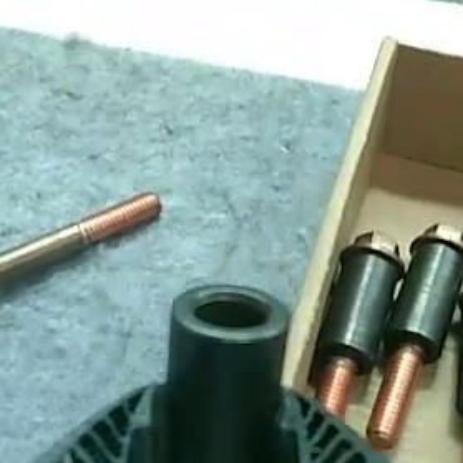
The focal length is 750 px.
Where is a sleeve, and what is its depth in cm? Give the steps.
Position in the image: (226, 399)
Endpoints: (165, 401), (279, 409)
Size in pixels = sqrt((279 - 165)**2 + (409 - 401)**2) = 114 px
True size ~ 1.8 cm
Depth = focal length * true size / size in pixels = 750 * 1.8 / 114 = 11.8 cm
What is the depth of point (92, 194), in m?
0.266
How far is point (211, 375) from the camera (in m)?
0.114
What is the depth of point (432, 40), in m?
0.327
